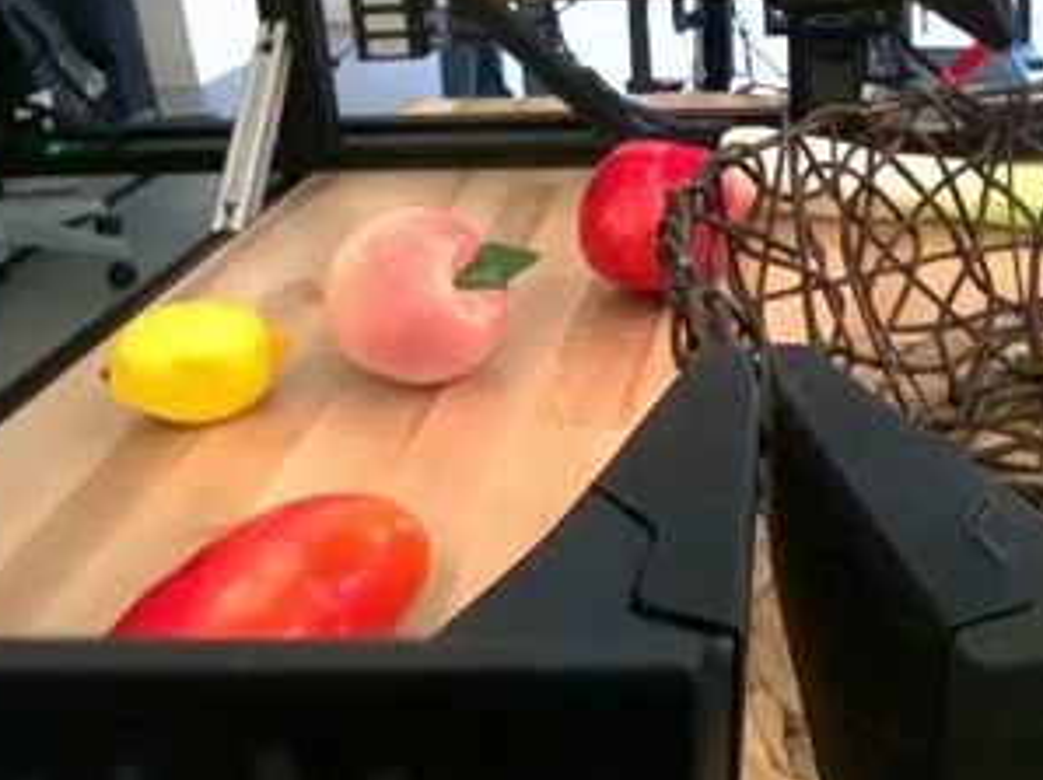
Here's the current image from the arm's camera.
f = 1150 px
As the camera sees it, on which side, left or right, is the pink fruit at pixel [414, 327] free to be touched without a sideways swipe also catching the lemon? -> right
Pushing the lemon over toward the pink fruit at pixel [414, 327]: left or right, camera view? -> right
